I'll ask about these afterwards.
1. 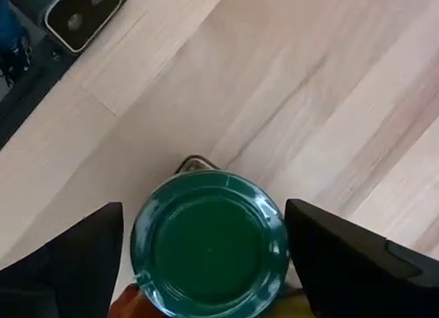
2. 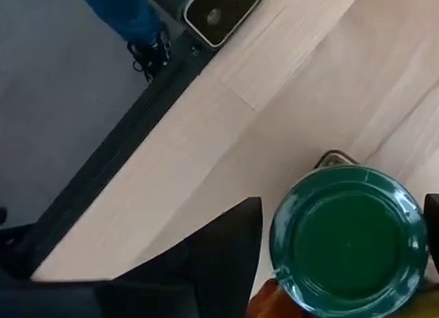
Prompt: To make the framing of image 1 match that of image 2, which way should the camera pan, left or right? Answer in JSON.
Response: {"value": "left"}

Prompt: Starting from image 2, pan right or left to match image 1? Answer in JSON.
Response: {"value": "right"}

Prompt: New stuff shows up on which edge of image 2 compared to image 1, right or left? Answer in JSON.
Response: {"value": "left"}

